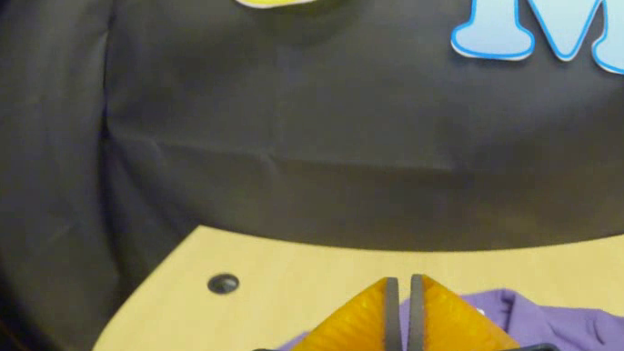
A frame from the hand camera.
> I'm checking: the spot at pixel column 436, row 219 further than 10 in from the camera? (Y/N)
Y
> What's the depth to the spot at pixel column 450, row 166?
41.8 cm
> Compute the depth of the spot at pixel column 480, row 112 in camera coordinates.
36.9 cm
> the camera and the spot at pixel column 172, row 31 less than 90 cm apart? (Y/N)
Y
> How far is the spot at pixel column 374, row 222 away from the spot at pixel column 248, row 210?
26.1 cm
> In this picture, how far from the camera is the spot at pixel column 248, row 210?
59.9 cm
